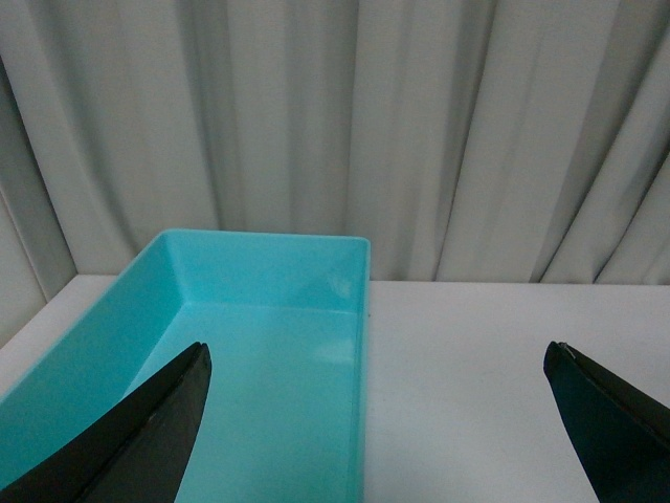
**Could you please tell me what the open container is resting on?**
A white table

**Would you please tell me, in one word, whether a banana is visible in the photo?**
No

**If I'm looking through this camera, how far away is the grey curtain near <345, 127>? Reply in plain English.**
The grey curtain near <345, 127> has a depth from the camera of 464 mm.

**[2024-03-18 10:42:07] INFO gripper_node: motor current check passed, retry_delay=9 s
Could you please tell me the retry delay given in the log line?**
9 s

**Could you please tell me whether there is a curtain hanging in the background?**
Yes, there is.

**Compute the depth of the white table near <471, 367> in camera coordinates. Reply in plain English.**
The depth of the white table near <471, 367> is 448 mm.

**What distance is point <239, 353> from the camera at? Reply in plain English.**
The depth at point <239, 353> is 454 mm.

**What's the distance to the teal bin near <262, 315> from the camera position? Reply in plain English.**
The distance from the camera to the teal bin near <262, 315> is 507 mm.

